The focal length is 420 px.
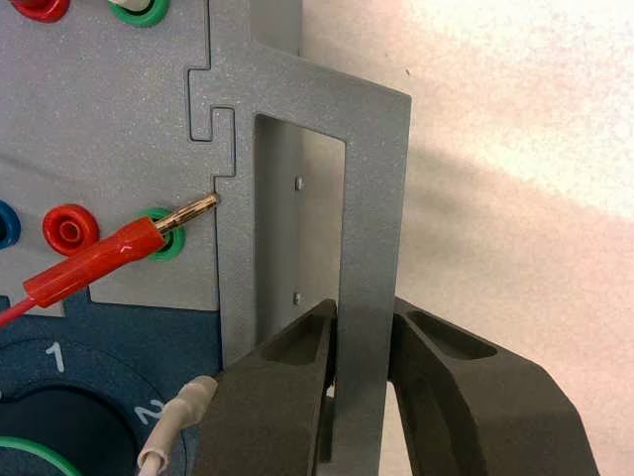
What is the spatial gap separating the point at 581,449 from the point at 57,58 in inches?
5.38

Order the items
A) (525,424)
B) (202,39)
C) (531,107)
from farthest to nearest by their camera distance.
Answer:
(531,107) > (202,39) > (525,424)

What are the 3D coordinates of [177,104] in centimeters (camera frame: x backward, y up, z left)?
(-10.2, 3.2, 3.3)

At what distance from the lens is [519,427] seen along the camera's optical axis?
0.068 meters

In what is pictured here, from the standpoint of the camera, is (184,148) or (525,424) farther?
(184,148)

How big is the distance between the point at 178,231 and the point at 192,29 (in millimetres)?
48

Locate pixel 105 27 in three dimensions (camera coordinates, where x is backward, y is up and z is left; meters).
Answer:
(-0.099, 0.049, 0.049)

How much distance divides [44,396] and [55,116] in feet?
0.266

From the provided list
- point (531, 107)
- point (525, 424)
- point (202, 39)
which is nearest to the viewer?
point (525, 424)

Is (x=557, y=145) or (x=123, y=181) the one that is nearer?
(x=123, y=181)

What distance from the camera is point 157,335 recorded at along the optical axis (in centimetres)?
12.1

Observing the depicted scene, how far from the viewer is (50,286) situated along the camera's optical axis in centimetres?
9.2

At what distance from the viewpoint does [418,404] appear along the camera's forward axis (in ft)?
0.358

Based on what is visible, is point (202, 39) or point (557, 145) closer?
point (202, 39)

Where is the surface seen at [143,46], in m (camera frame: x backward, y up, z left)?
(-0.099, 0.045, 0.040)

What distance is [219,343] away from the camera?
4.70 inches

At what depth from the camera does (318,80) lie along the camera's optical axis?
0.318ft

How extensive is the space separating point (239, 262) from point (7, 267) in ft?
0.219

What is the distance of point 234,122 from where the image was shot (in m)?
0.102

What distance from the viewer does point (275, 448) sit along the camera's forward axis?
0.069m

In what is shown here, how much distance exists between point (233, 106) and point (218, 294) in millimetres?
49

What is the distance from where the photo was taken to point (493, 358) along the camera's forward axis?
85 millimetres
